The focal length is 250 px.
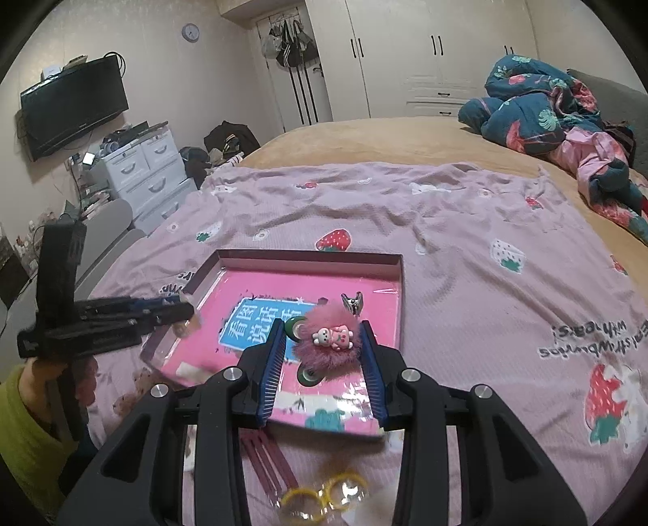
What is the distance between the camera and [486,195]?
0.442 meters

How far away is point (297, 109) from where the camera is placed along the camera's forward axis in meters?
2.846

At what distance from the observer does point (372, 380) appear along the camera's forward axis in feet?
0.285

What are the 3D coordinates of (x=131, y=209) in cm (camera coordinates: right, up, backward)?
(-101.6, 30.2, -101.8)

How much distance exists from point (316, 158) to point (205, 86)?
6.638 ft

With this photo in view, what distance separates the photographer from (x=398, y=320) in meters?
0.273

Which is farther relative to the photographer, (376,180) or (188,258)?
(376,180)

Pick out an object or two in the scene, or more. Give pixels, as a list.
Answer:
- fluffy pink pompom clip (328,350)

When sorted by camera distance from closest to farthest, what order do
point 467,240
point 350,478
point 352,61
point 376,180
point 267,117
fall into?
point 350,478
point 467,240
point 376,180
point 352,61
point 267,117

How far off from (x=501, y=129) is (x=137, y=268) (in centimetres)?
136.8

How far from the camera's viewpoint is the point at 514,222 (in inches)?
13.67

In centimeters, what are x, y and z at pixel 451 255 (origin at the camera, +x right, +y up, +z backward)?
(18.3, 1.5, -31.6)

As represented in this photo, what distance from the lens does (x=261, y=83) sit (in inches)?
102.13

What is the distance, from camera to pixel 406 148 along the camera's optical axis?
0.791 metres

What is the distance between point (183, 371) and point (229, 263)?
0.201 metres

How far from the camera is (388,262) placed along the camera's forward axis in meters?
0.325

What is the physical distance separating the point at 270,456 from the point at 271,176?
709 mm

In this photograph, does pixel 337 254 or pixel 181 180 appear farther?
pixel 181 180
